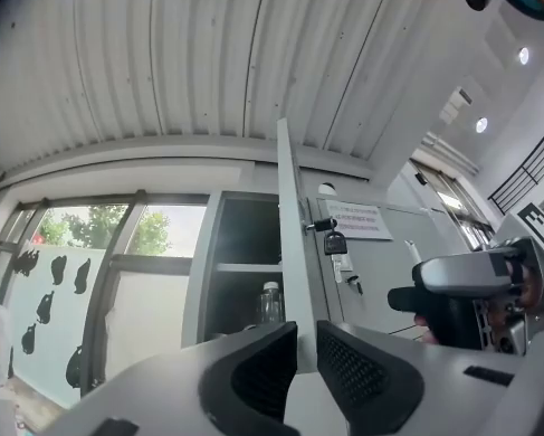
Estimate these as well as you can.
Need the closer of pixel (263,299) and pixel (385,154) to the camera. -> pixel (263,299)
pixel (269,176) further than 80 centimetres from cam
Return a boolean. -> True
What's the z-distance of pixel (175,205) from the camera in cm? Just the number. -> 149
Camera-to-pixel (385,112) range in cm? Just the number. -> 117
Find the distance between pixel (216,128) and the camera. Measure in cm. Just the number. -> 139
